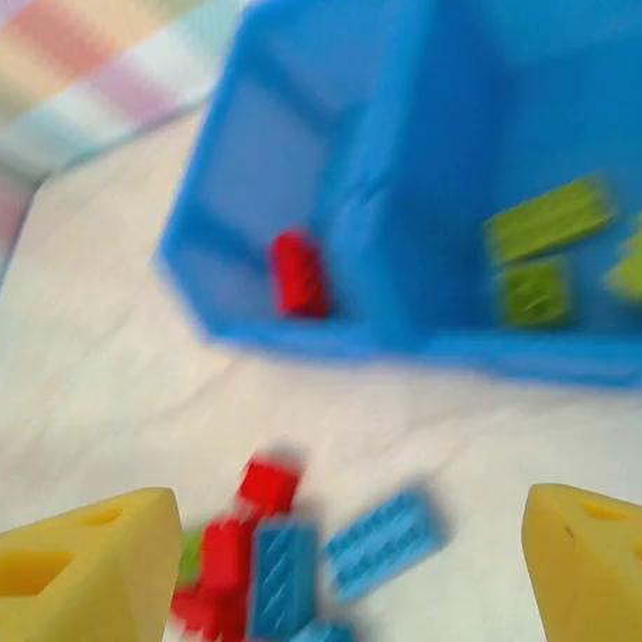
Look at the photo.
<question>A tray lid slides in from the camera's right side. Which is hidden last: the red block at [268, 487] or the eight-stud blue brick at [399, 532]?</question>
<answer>The red block</answer>
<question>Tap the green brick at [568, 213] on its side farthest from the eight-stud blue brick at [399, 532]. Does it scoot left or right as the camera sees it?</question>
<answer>Left</answer>
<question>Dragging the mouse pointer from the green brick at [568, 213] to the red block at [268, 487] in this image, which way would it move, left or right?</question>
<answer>Left</answer>
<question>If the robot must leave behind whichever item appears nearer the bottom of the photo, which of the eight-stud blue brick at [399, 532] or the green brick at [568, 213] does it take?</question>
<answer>The green brick</answer>
